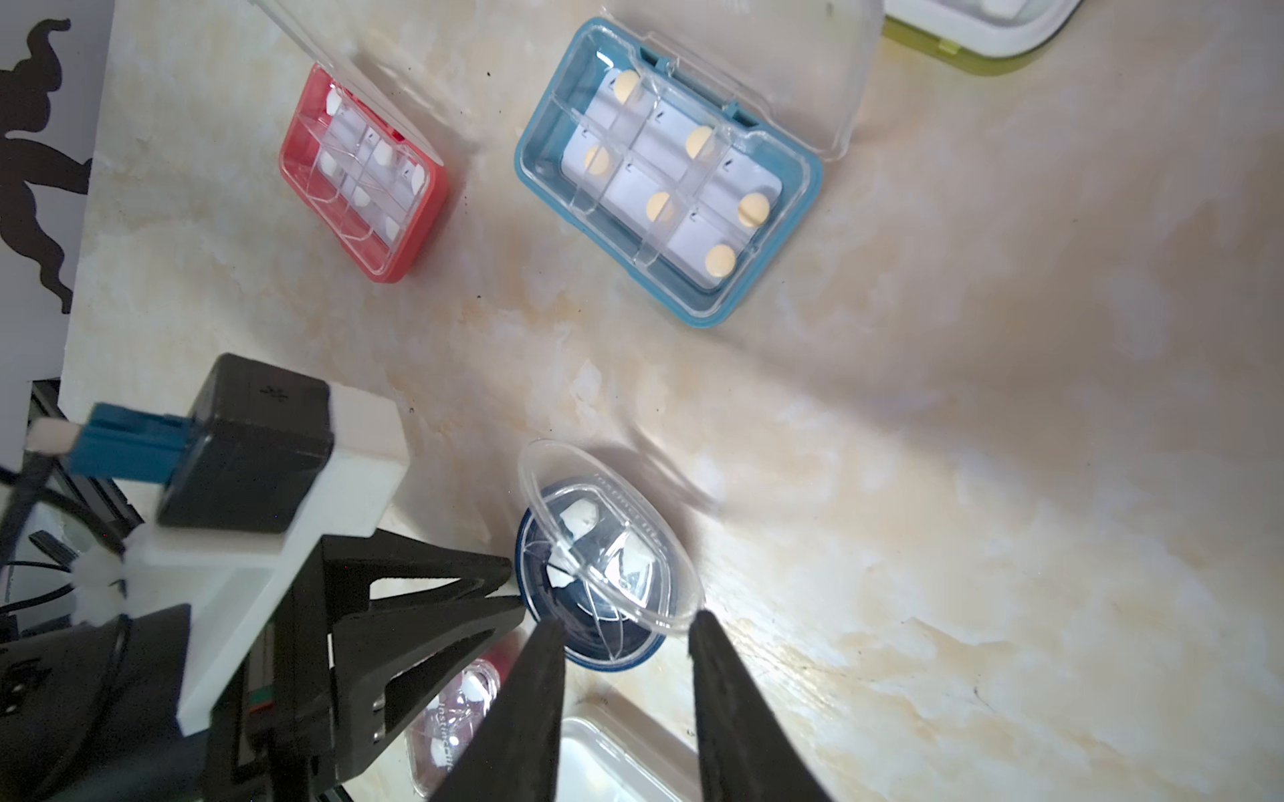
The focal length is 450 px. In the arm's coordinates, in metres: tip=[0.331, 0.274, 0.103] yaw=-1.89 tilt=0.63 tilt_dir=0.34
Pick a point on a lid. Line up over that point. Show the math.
Lid: at (782, 57)
Going straight down, the gripper lands at: (725, 532)
Gap right in the picture ≈ 0.023 m
Gap up in the picture ≈ 0.167 m
Picture right, in the arm's axes = (cos(yaw), sin(yaw)) = (cos(-1.89), sin(-1.89)) = (-0.314, -0.949)
Picture up, in the arm's axes = (-sin(yaw), cos(yaw)) = (0.949, -0.314)
Move = gap right · picture right + gap up · picture up = 0.023 · (-0.314, -0.949) + 0.167 · (0.949, -0.314) = (0.151, -0.074) m
Goal = tip + move = (0.331, 0.274) + (0.151, -0.074) = (0.482, 0.200) m
Distance to move = √(0.151² + (-0.074)²) = 0.168 m
Lined up already (within 0.02 m)? 0.168 ≥ 0.02, so no
